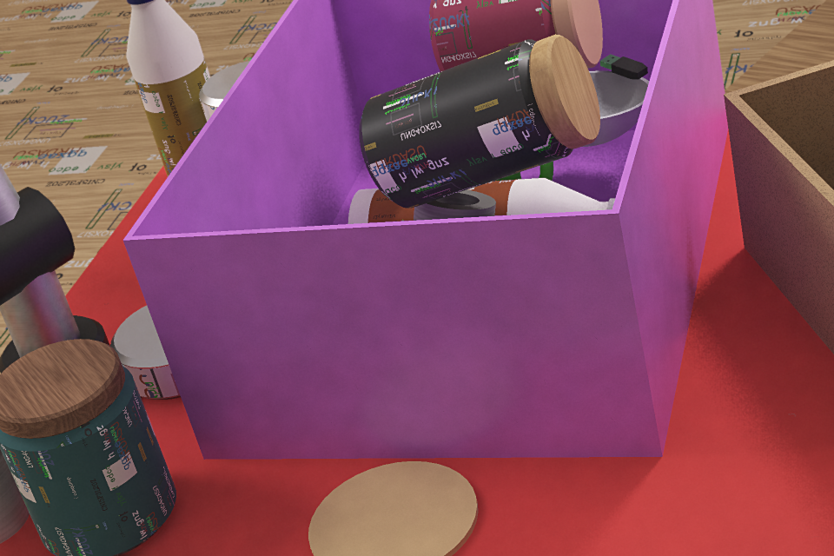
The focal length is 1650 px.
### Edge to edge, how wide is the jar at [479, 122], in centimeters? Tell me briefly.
Edge to edge, the jar at [479, 122] spans 7.5 centimeters.

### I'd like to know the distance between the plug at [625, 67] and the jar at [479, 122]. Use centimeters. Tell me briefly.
Straight-line distance, the plug at [625, 67] to the jar at [479, 122]: 24.8 centimeters.

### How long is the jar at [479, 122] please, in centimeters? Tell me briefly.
Tip to tip, the jar at [479, 122] measures about 15.1 centimeters.

